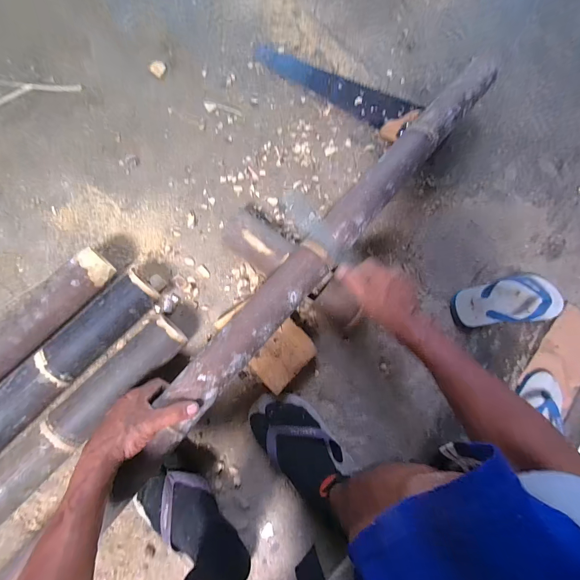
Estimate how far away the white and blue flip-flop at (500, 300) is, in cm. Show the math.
Edge pixels: (450, 306), (561, 295)
Real span: about 24.4 cm
Apparent span = sqrt((561 - 450)^2 + (306 - 295)^2) = 112 px
Focal length: about 310 px
Depth = focal length * real span / apparent span = 310 * 24.4 / 112 = 67.5 cm
